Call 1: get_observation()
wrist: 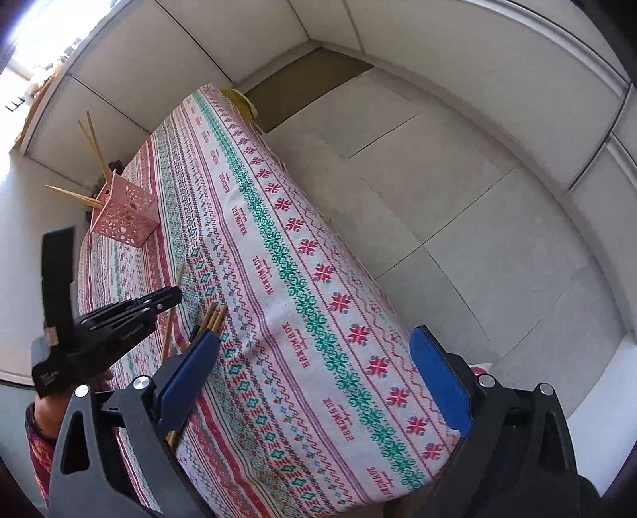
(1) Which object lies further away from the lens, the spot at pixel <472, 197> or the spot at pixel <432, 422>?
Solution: The spot at pixel <472, 197>
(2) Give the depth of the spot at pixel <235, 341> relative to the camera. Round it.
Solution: 21 centimetres
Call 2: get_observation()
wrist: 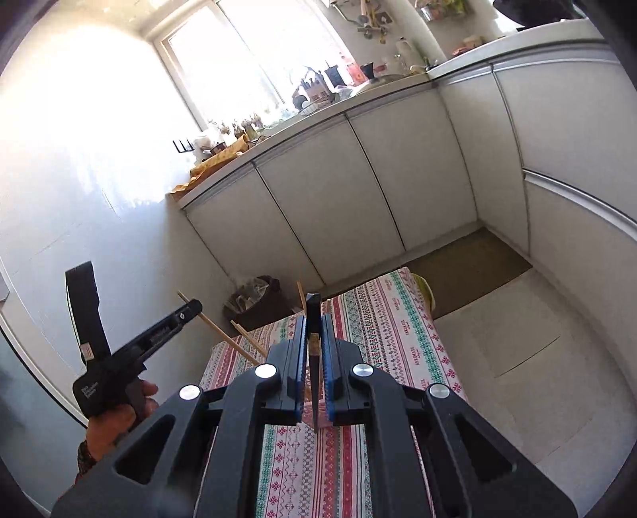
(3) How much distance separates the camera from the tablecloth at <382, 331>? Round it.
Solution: 47 centimetres
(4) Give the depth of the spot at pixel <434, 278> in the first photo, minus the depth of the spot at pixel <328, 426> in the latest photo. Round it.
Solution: 11 centimetres
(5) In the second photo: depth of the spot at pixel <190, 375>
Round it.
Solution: 68 centimetres
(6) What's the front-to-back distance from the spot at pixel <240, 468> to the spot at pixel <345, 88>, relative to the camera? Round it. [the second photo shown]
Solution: 103 centimetres
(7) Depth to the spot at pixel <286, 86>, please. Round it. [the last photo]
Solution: 126 centimetres
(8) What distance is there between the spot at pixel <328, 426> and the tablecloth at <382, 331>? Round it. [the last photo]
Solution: 22 centimetres
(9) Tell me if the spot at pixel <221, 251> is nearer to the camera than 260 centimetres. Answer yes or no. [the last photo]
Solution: Yes
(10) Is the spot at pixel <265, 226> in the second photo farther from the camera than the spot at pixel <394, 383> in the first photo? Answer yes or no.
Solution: Yes
